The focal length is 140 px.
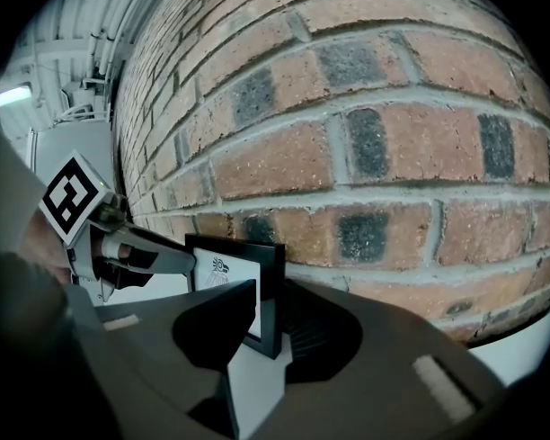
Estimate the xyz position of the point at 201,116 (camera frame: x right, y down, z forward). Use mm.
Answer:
(-79, -112, 113)

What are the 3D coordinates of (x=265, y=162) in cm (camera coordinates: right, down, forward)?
(-0.7, -4.4, 9.8)

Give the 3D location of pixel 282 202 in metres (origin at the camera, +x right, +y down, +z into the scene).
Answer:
(0.006, -0.013, 0.102)

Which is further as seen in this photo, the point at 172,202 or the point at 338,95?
the point at 172,202

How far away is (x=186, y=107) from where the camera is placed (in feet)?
0.392

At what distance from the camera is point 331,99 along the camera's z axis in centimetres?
6.4

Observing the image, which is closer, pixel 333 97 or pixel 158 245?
pixel 333 97

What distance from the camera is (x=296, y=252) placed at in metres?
0.110

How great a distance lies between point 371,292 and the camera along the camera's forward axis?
0.088m

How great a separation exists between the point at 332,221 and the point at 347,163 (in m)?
0.039

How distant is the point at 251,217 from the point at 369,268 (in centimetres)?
10.5

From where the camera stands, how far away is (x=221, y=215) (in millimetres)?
140

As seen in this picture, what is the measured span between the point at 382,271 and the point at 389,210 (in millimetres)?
45

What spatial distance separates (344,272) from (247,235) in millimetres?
91

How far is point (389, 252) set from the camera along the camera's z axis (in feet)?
0.248

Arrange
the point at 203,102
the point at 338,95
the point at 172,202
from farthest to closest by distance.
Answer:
the point at 172,202
the point at 203,102
the point at 338,95

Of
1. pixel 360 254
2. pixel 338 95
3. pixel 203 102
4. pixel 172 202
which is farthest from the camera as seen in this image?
pixel 172 202

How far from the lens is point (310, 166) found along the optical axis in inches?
3.32

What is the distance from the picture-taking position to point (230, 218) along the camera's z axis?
0.441 feet

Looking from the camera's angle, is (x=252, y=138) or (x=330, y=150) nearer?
(x=330, y=150)

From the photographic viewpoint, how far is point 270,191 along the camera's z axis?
0.104 meters

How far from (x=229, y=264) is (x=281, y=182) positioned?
9.6 cm
